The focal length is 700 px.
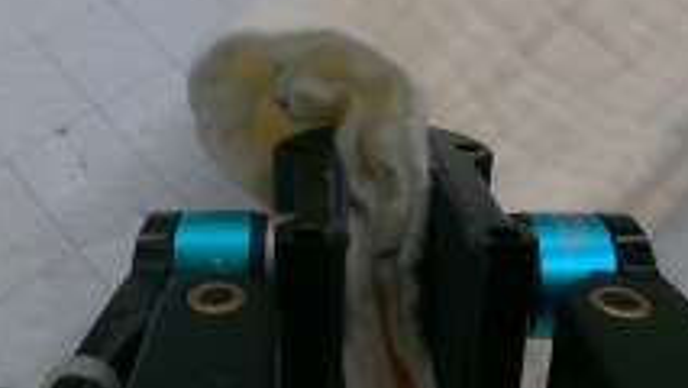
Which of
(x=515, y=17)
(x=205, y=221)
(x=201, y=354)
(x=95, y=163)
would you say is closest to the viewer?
(x=201, y=354)

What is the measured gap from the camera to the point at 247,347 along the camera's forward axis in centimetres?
6.4

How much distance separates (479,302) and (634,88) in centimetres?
8.5

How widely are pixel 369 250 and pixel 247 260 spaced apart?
2.0cm

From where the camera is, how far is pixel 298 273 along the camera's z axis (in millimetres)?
77

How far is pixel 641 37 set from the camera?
0.511 feet

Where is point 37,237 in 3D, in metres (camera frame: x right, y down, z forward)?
(-0.055, 0.008, 0.123)

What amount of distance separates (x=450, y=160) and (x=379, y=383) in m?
0.031

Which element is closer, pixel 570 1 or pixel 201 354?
pixel 201 354

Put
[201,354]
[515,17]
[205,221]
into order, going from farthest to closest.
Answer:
[515,17]
[205,221]
[201,354]

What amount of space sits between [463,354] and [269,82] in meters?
0.047

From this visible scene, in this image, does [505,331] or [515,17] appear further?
[515,17]

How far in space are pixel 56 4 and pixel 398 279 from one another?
0.350ft

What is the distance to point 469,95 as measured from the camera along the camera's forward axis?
0.451 feet

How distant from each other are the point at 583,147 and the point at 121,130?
8.8cm

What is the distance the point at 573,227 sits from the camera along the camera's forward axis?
0.084m

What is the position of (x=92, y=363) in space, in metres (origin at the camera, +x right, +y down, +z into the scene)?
(-0.025, 0.016, 0.068)

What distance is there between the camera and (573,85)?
0.466ft

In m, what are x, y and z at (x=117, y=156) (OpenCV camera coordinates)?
(-0.044, -0.007, 0.134)

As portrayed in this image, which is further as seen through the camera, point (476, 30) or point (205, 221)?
point (476, 30)

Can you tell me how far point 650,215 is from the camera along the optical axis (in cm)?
13.1

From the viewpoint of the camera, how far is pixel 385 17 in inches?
5.58

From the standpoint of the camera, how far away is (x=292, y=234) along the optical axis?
0.077m
